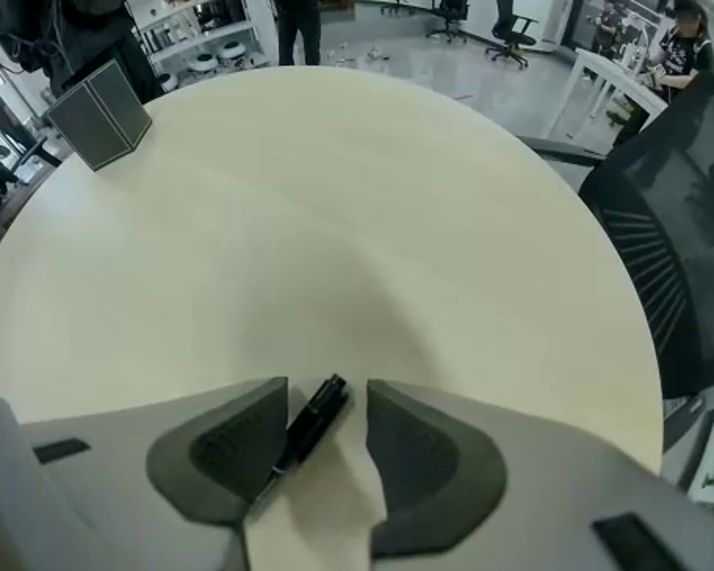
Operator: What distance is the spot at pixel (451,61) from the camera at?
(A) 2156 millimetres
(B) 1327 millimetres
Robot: (A) 2156 millimetres
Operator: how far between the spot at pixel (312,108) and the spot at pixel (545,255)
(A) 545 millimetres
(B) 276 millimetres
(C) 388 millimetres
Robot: (B) 276 millimetres
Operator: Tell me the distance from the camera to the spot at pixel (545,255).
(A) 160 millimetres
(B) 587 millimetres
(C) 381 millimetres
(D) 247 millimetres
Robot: (A) 160 millimetres
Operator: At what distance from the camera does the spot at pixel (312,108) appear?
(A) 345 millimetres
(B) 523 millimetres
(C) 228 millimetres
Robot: (C) 228 millimetres
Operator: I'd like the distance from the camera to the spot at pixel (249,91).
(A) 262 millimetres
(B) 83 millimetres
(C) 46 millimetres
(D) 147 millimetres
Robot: (A) 262 millimetres
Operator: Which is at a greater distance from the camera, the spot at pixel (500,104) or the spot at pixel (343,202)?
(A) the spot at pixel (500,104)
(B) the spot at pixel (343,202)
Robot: (A) the spot at pixel (500,104)
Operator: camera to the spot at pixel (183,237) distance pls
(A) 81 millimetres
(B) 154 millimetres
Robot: (B) 154 millimetres
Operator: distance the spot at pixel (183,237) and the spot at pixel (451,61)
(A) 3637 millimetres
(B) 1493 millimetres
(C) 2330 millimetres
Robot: (A) 3637 millimetres
